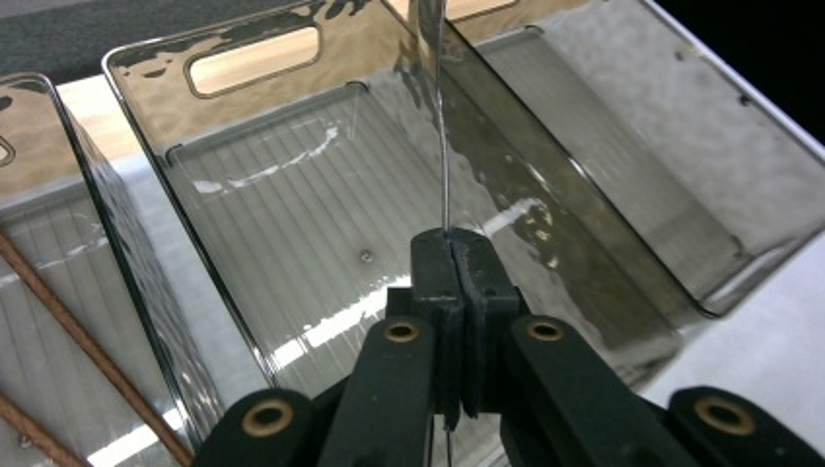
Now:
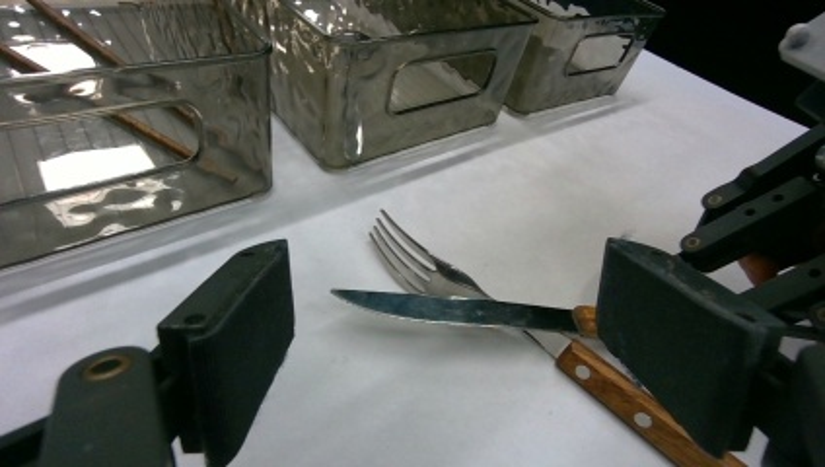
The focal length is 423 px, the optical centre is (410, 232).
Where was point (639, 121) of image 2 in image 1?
[769, 315]
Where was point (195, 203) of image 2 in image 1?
out of view
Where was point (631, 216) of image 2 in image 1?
out of view
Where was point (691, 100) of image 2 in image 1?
out of view
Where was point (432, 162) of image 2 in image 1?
out of view
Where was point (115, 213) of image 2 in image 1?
out of view
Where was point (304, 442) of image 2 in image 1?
out of view
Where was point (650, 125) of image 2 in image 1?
[784, 322]
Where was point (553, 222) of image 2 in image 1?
out of view
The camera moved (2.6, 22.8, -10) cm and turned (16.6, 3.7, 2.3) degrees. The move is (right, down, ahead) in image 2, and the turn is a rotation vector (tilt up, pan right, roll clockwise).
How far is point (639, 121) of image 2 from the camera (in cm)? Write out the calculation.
Same point in image 1: (769, 315)
Lens distortion: small
Corrected for the turn = (769, 315) rotated by (-16.6, -3.7, -2.3) degrees = (762, 430)
Parallax in y = 430 - 121 = 309 px
Pixels from centre = 430 - 232 = 198 px
Depth = (focal length · move down - pixels from centre · move ahead) / parallax = (423 · 22.8 - 198 · (-10)) / 309 = (9644.4 - (-1980)) / 309 = 11624.4 / 309 = 37.6 cm
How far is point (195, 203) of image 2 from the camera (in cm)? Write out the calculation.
Same point in image 1: out of view, so can't triangulate
Depth ≈ 19.5 cm
